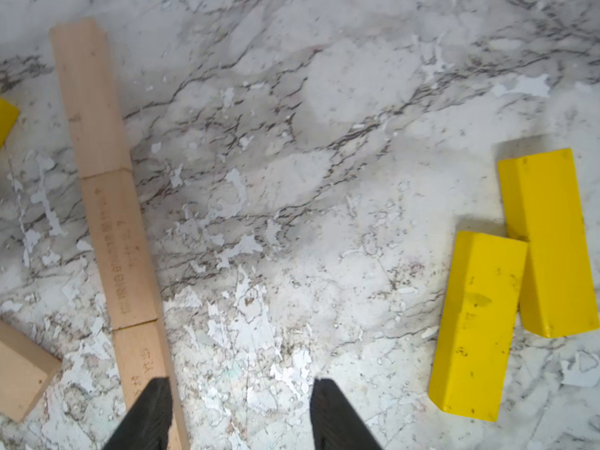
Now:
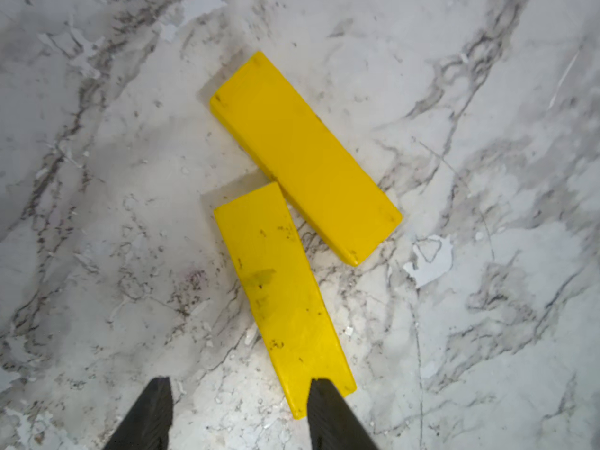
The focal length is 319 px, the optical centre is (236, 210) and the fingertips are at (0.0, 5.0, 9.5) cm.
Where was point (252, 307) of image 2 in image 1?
[455, 315]
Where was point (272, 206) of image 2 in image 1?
[515, 257]
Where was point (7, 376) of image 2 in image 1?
[254, 245]
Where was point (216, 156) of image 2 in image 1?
[480, 195]
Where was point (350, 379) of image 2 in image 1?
[495, 412]
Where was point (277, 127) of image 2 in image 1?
[552, 207]
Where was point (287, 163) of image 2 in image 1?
[543, 236]
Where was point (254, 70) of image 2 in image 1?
[560, 158]
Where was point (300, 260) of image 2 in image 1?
[511, 306]
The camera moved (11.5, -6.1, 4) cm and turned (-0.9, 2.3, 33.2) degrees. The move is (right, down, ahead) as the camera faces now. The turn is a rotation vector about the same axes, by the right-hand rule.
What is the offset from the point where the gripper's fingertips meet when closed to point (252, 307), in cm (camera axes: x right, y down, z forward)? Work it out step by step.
Match in image 1: (455, 315)
Lens distortion: small
Corrected for the turn = (455, 315) rotated by (0.9, -2.3, -33.2) degrees = (456, 178)
Disparity in x = 456 − 252 = 204 px
Pixels from centre = 456 − 236 = 220 px
Depth = (focal length × move right − pixels from centre × move ahead) / disparity = (319 × 11.5 − 220 × 4) / 204 = (3668.5 − 880) / 204 = 2788.5 / 204 = 13.7 cm
Right of the camera ≈ 0.7 cm
Down from the camera ≈ 3.9 cm
From the fingertips = (right, down, depth) − fingertips = (0.7, 3.9, 13.7) − (0.0, 5.0, 9.5) = (0.7, -1.1, 4.2) cm
Between the fingers? no
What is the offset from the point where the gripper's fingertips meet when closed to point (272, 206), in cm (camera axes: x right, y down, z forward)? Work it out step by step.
Match in image 1: (515, 257)
Lens distortion: small
Corrected for the turn = (515, 257) rotated by (0.9, -2.3, -33.2) degrees = (474, 99)
Disparity in x = 474 − 272 = 202 px
Pixels from centre = 474 − 236 = 238 px
Depth = (focal length × move right − pixels from centre × move ahead) / disparity = (319 × 11.5 − 238 × 4) / 202 = (3668.5 − 952) / 202 = 2716.5 / 202 = 13.4 cm
Right of the camera = (x − centre x) × depth / focal length = (272 − 236) × 13.4 / 319 = 1.5 cm
Down from the camera = (y − centre y) × depth / focal length = (206 − 210) × 13.4 / 319 = -0.2 cm
From the fingertips = (right, down, depth) − fingertips = (1.5, -0.2, 13.4) − (0.0, 5.0, 9.5) = (1.5, -5.2, 3.9) cm
Between the fingers? no
